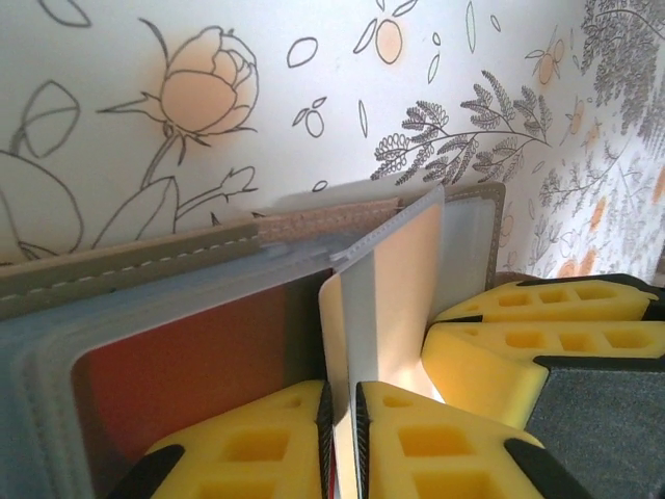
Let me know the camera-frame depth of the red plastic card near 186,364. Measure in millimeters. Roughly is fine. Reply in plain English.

67 mm, roughly.

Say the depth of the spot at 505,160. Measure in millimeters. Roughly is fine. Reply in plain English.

The camera is 148 mm from the spot at 505,160.

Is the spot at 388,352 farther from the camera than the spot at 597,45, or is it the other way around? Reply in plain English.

It's the spot at 597,45.

